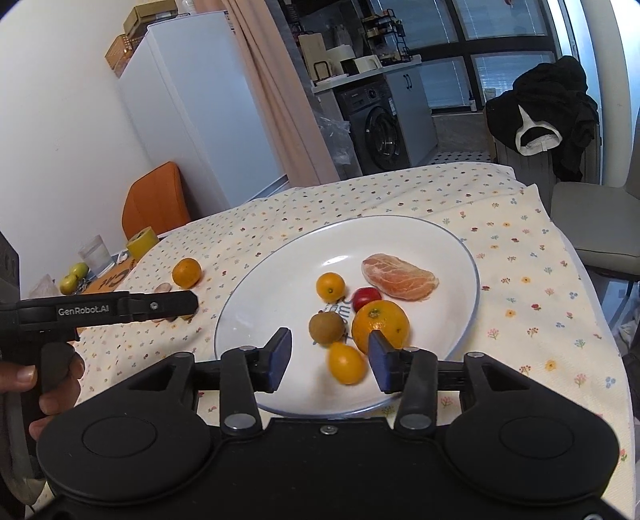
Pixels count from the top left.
Straight-line distance, point [484, 133] to the small oval yellow-orange kumquat @ [347, 363], in centimeters?

Looks like 265.4 cm.

Length of the straight line joining point [540, 286] and the fuzzy brown kiwi @ [326, 328], in centimeters?

About 17.3 cm.

How far away from the viewer does point [375, 391] sit, in centimeters?

16.9 cm, roughly.

If you measured straight from point [375, 391] to the peeled pink pomelo segment @ [400, 278] with a ruler, what would you get, in centimeters?

I'd say 9.3 cm.

